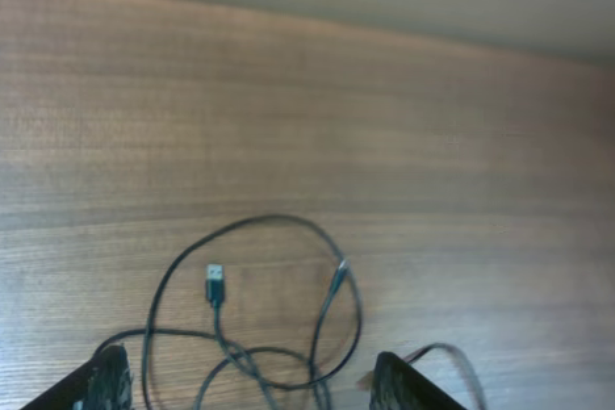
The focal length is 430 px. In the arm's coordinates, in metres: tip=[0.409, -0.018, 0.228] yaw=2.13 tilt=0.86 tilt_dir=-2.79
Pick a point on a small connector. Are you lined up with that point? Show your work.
Small connector: at (213, 268)
Going straight down, the gripper lands at: (176, 381)
Gap right in the picture ≈ 0.023 m
Gap up in the picture ≈ 0.087 m
Picture right, in the arm's axes = (cos(yaw), sin(yaw)) = (cos(2.13), sin(2.13)) = (-0.531, 0.848)
Picture up, in the arm's axes = (-sin(yaw), cos(yaw)) = (-0.848, -0.531)
Move = gap right × picture right + gap up × picture up = 0.023 × (-0.531, 0.848) + 0.087 × (-0.848, -0.531) = (-0.086, -0.027) m
Target = tip + move = (0.409, -0.018) + (-0.086, -0.027) = (0.323, -0.045) m
Length of the move = √((-0.086)² + (-0.027)²) = 0.090 m
Lined up (within 0.02 m)? 0.090 ≥ 0.02, so no
